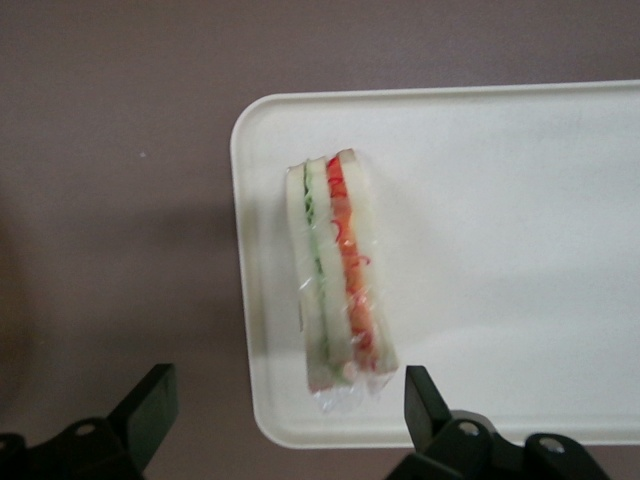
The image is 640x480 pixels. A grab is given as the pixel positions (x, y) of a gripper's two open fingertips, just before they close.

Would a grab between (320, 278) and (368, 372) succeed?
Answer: No

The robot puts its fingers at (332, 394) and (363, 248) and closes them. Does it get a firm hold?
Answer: No

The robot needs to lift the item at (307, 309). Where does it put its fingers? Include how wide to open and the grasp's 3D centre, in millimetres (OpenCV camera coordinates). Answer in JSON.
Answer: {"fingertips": [[289, 320], [403, 318]], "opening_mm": 63, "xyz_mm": [13, 41, 216]}

